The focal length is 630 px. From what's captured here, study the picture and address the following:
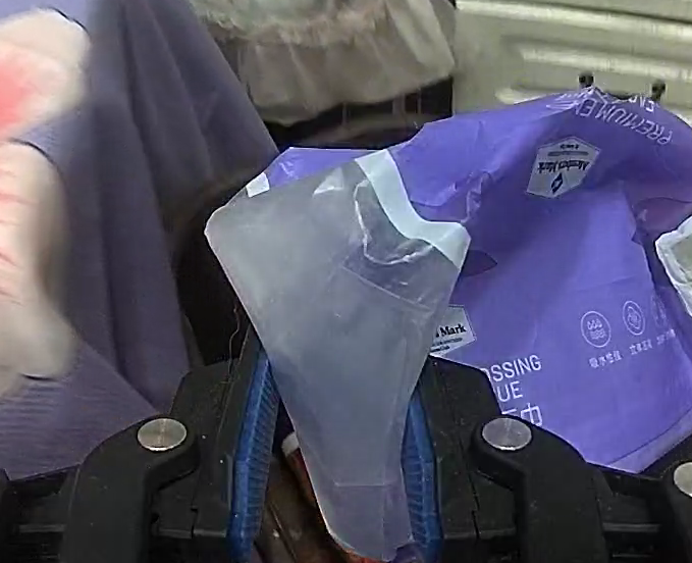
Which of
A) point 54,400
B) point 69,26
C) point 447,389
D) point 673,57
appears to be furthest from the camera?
point 673,57

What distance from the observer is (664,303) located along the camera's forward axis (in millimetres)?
151

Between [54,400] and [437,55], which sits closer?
[54,400]

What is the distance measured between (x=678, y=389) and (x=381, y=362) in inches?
3.59

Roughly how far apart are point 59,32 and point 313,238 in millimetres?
138

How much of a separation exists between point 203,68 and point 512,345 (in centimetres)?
30.6

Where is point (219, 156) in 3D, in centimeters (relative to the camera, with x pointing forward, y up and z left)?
(41.7, 8.4, 8.7)

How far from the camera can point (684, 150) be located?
0.148m

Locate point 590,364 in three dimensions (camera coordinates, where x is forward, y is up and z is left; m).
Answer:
(0.141, -0.022, -0.058)

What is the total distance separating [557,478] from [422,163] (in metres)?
0.059

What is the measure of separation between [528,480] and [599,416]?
0.235 feet

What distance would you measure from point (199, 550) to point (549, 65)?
73.9 cm

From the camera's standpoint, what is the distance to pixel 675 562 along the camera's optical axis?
64 millimetres

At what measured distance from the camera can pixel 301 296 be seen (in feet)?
0.333

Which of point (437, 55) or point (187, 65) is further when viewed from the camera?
point (437, 55)

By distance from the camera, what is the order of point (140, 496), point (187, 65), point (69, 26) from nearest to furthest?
1. point (140, 496)
2. point (69, 26)
3. point (187, 65)

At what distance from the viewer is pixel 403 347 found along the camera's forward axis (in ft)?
0.322

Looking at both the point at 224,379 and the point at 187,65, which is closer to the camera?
the point at 224,379

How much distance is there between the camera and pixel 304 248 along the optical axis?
0.101 metres

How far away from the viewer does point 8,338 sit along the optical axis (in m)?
0.123

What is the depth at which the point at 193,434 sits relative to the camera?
0.273ft

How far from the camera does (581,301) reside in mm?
146

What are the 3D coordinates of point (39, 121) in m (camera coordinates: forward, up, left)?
(0.152, 0.040, 0.084)
